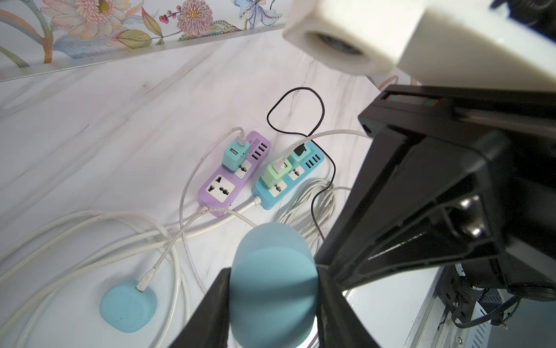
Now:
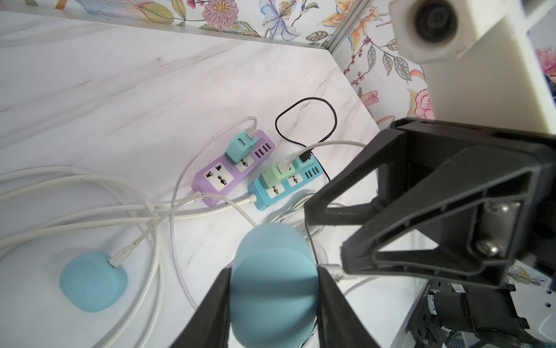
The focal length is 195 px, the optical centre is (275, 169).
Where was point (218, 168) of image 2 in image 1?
[218, 180]
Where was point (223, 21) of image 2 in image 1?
[200, 27]
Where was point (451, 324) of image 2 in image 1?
[481, 283]
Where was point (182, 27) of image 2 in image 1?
[161, 44]
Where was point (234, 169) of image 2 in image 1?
[234, 177]
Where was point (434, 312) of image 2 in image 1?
[463, 274]
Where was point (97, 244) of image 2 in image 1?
[125, 272]
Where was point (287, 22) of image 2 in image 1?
[264, 7]
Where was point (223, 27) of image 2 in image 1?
[201, 33]
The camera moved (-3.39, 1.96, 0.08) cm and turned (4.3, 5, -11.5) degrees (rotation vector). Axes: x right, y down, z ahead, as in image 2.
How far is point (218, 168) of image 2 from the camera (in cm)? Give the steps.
In image 1: (218, 180)
Lens distortion: small
Corrected for the turn = (218, 180) rotated by (-4.3, -5, 11.5) degrees = (196, 181)
Parallax in x = 196 − 218 = -22 px
Pixels from centre = 196 − 275 = -79 px
Depth = (focal length × move right − pixels from centre × move ahead) / parallax = (195 × (-3.39) − (-79) × 0.08) / (-22) = (-661.05 − (-6.32)) / (-22) = -654.73 / (-22) = 29.8 cm
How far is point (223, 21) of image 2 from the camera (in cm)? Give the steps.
In image 1: (200, 27)
Lens distortion: small, but non-square pixels can throw off triangulation
Depth ≈ 50.3 cm
